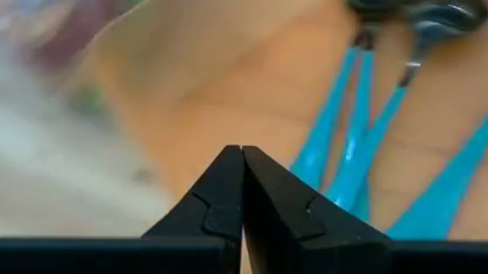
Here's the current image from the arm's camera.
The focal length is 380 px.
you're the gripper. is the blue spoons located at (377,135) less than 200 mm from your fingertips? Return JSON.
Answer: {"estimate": true}
